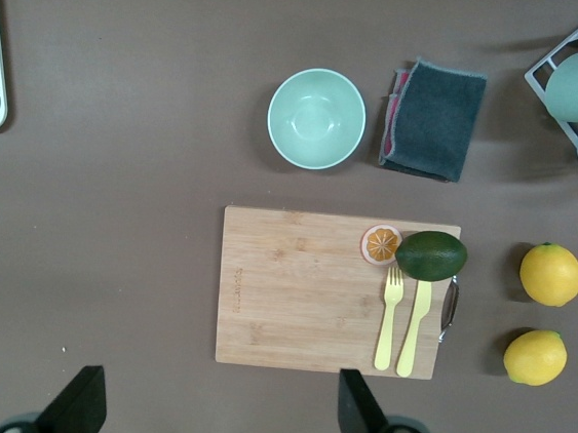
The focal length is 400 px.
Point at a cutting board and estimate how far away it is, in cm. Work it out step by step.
Location: (333, 288)
Edges: (329, 371), (342, 216)
Size in pixels = sqrt((342 - 329)^2 + (371 - 216)^2) = 156 px
Real size: about 23.5 cm
Depth = focal length * real size / size in pixels = 400 * 23.5 / 156 = 60.3 cm
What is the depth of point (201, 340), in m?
0.605
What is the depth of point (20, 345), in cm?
61.6
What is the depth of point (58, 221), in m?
0.575
